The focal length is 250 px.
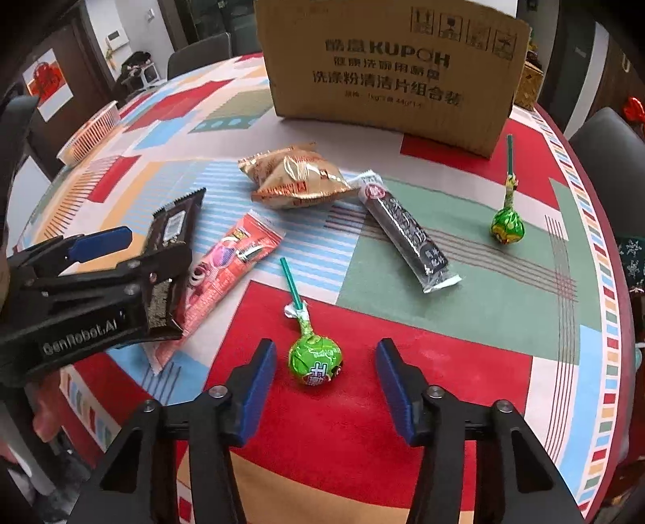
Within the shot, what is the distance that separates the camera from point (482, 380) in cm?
11.0

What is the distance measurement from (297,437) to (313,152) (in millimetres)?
182

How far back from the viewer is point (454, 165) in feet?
0.603

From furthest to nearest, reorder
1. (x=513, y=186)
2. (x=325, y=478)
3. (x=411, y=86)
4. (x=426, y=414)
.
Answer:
(x=411, y=86) → (x=513, y=186) → (x=325, y=478) → (x=426, y=414)

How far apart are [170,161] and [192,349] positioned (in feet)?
0.764

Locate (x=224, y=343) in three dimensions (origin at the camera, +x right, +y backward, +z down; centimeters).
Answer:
(-5.9, -13.4, 3.8)

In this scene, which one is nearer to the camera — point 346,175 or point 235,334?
point 235,334

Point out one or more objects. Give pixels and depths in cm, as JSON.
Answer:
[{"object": "cardboard box", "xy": [387, 73], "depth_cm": 15.0}, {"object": "tabletop", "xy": [464, 315], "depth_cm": 12.8}]

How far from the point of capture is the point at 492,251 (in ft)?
0.470

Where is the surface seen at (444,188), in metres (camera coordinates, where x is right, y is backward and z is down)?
(0.094, -0.172, -0.071)

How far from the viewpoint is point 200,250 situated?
165 millimetres

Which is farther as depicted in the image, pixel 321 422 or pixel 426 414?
pixel 321 422

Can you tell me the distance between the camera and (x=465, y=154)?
190mm

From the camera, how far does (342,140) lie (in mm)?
207

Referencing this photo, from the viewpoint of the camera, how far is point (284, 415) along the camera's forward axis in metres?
0.114

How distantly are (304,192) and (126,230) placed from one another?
0.474ft

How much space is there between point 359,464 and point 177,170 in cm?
30.4

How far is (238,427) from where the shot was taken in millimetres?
62
